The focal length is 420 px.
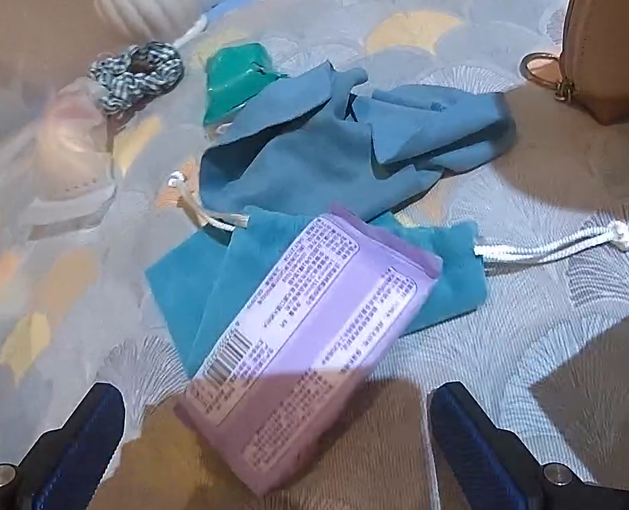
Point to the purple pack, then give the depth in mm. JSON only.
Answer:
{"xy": [313, 342], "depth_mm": 108}

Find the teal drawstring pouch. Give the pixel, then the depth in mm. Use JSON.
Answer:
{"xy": [200, 281], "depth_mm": 160}

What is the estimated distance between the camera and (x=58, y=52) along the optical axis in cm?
36.5

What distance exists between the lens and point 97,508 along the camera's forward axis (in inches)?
4.99

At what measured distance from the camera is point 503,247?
124 millimetres

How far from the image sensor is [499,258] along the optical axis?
0.403ft

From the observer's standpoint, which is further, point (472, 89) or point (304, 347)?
point (472, 89)

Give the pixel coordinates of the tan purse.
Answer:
(617,25)

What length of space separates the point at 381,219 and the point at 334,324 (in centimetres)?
5.3

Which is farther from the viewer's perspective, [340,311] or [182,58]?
[182,58]

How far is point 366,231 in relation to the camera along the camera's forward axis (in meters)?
0.116

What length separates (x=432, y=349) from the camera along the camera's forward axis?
0.122 meters

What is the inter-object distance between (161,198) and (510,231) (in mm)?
166

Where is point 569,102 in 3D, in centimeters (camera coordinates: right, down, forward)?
(11.1, -6.6, 14.5)

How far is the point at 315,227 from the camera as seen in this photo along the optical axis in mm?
117

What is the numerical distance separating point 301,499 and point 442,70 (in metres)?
0.189

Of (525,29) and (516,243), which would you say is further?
(525,29)

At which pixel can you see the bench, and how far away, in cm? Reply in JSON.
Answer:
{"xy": [505, 18], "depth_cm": 18.7}

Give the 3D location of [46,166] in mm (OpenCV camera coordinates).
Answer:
(-174, -60, 227)

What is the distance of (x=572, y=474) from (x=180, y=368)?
0.135 m

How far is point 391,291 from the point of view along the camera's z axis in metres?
0.107
